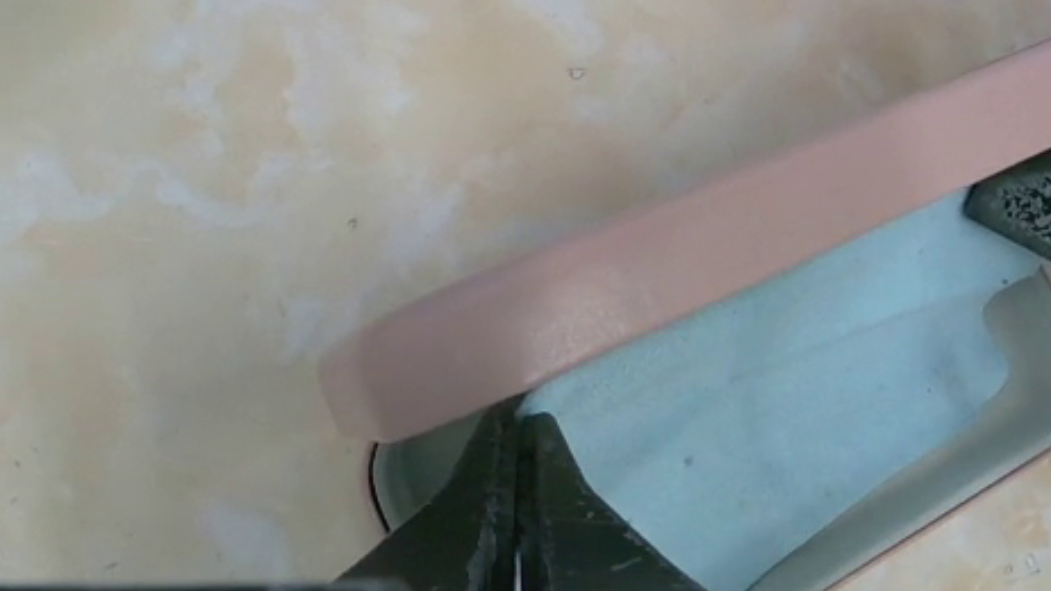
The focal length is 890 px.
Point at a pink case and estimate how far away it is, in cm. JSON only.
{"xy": [497, 333], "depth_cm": 9.9}
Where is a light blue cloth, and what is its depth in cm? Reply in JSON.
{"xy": [729, 433], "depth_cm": 17.7}
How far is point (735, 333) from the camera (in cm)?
17.6
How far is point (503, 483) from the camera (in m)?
0.11
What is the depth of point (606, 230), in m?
0.10
